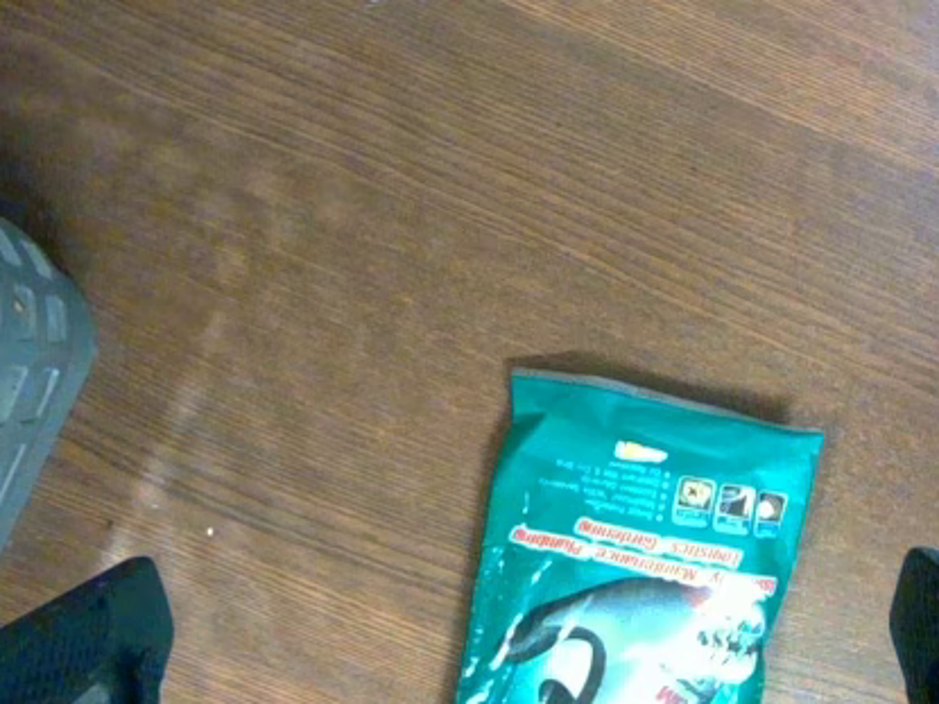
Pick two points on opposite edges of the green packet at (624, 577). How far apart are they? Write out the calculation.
Physical size ≈ 12.8 cm
Edges: (484, 551), (777, 607)
Apparent size = √((777 − 484)² + (607 − 551)²) = 298 px
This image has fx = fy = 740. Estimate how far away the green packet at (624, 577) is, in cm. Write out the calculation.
Depth = focal length × physical size ÷ apparent size = 740 × 12.8 ÷ 298 = 31.8 cm
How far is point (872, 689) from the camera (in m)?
0.333
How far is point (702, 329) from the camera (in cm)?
34.4
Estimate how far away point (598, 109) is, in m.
0.351
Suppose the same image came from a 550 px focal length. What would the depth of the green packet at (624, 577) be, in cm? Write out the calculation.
Depth = focal length × physical size ÷ apparent size = 550 × 12.8 ÷ 298 = 23.6 cm
